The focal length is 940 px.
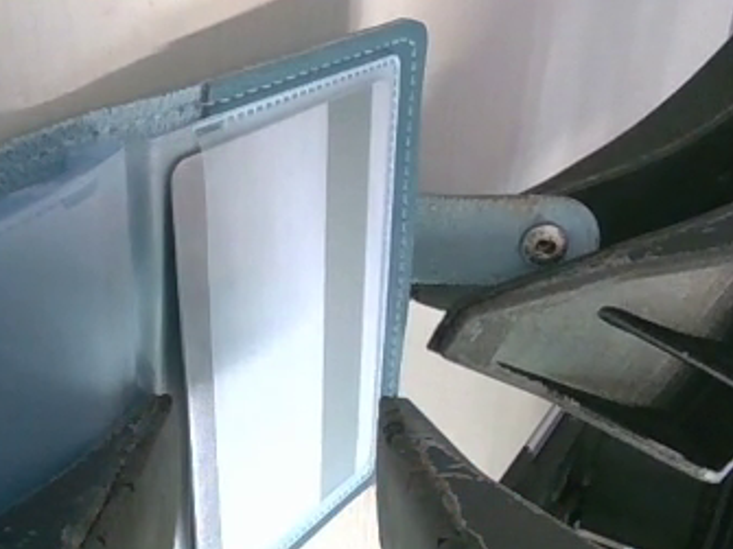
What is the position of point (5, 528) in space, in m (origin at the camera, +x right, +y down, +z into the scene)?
(-0.035, 0.025, 0.089)

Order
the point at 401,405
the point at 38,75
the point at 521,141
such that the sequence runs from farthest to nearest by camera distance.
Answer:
the point at 521,141
the point at 401,405
the point at 38,75

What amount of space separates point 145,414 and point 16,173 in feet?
0.127

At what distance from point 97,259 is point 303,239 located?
0.150ft

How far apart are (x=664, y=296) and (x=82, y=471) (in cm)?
14.5

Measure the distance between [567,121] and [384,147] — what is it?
7.00 inches

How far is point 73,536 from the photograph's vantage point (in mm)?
86

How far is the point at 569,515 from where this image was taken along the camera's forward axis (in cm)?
44.5

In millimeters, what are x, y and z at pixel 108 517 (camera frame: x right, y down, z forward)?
(-26, 25, 93)

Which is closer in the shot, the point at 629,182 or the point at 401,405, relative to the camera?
the point at 401,405

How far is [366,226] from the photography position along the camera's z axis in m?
0.172

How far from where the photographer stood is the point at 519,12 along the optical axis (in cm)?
25.9

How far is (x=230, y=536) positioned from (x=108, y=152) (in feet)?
0.262

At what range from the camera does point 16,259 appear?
107mm

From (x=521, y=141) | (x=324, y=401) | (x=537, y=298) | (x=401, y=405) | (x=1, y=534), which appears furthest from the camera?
(x=521, y=141)

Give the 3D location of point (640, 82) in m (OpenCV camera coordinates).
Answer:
(0.116, -0.083, 0.419)

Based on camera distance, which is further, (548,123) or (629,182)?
(548,123)

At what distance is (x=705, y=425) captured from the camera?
22.5cm

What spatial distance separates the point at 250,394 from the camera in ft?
0.523

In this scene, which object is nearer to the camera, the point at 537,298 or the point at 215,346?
the point at 215,346

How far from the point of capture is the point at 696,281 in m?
0.213

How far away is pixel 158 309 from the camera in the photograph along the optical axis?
136mm

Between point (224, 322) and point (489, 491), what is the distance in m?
0.059
